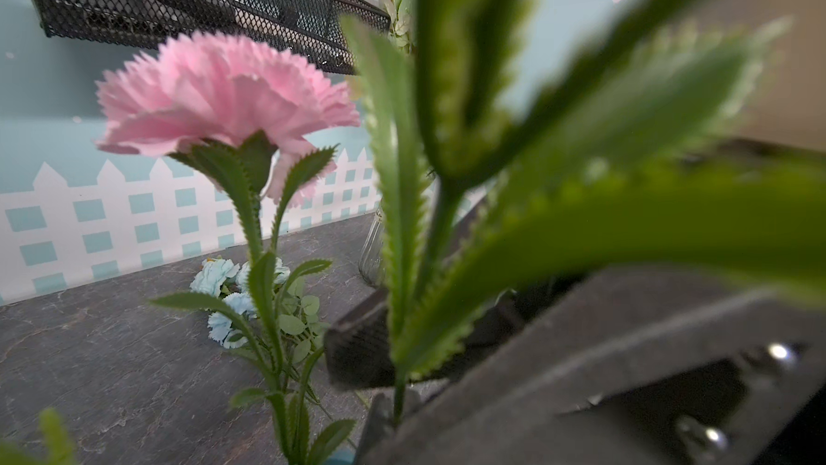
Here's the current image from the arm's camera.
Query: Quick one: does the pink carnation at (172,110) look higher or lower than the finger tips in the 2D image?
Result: Higher.
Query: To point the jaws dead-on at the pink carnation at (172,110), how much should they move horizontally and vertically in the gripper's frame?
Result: 53 mm to the left and 79 mm up.
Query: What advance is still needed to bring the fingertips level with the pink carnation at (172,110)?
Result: 17 mm.
